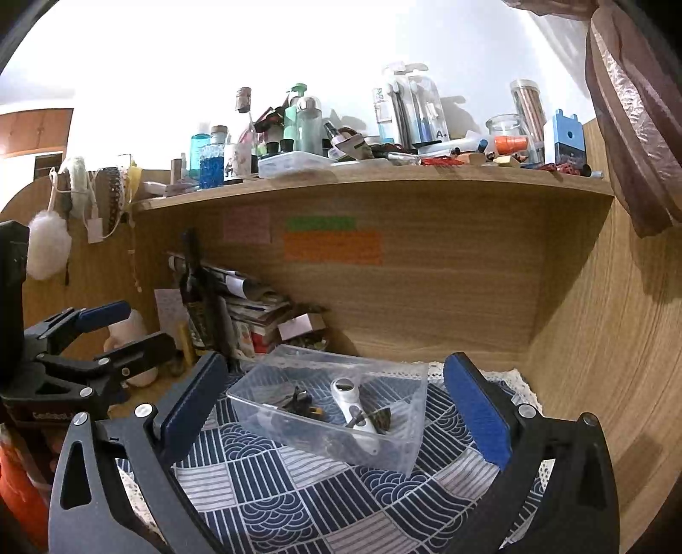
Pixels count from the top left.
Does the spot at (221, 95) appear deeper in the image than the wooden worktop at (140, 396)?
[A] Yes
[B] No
[A] Yes

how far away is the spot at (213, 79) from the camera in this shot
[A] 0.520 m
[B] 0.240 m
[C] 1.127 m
[A] 0.520 m

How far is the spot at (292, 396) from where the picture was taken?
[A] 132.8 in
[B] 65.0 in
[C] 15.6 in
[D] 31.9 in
[C] 15.6 in

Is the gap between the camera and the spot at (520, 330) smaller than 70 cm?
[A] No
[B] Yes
[B] Yes

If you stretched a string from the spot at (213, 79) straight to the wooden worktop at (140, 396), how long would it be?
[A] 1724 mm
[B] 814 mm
[B] 814 mm

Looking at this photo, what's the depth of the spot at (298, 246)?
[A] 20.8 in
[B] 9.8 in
[A] 20.8 in

